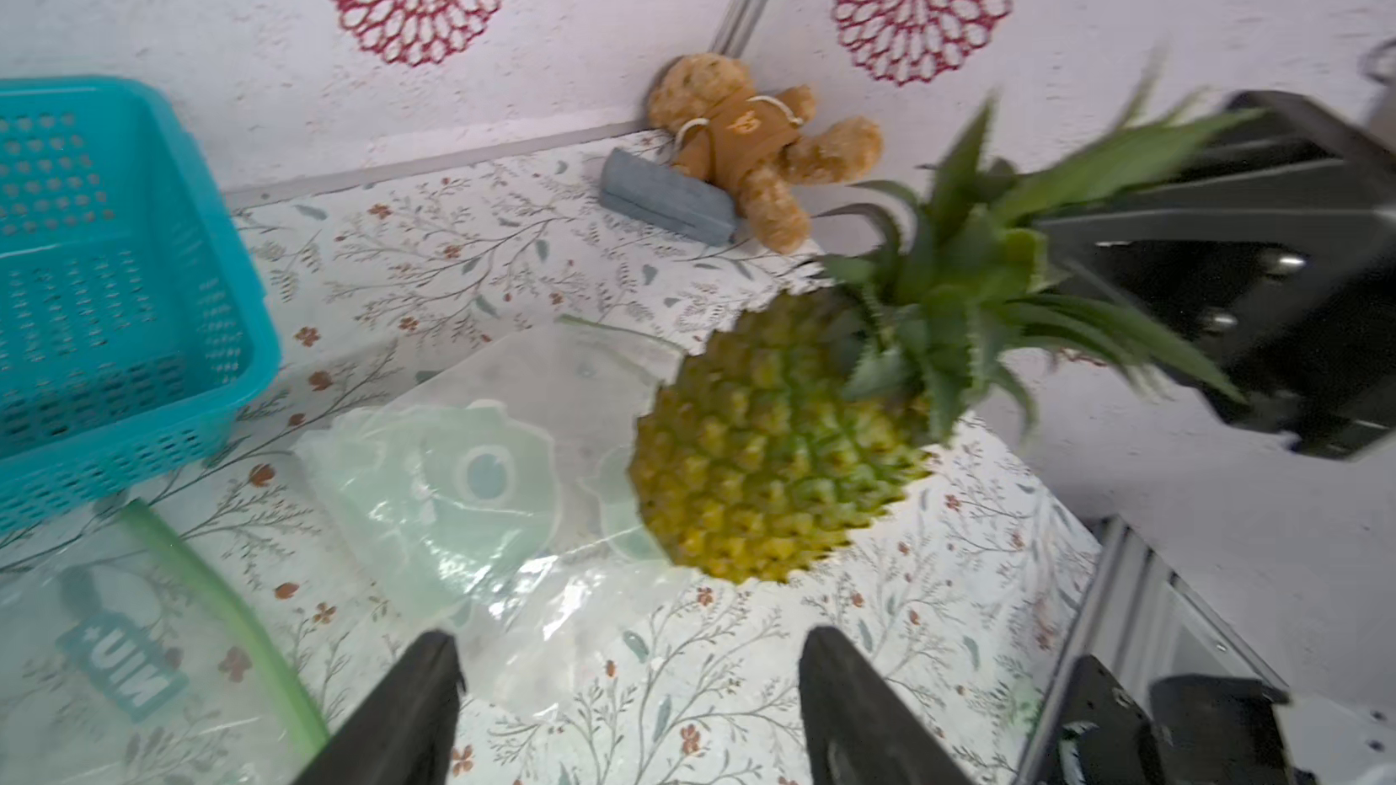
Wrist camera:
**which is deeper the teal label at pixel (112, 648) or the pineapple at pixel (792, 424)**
the teal label

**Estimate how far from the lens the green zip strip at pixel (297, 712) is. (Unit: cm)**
31.0 centimeters

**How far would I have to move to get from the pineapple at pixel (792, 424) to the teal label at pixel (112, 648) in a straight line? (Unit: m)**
0.370 meters

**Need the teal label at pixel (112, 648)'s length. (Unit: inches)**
2.4 inches

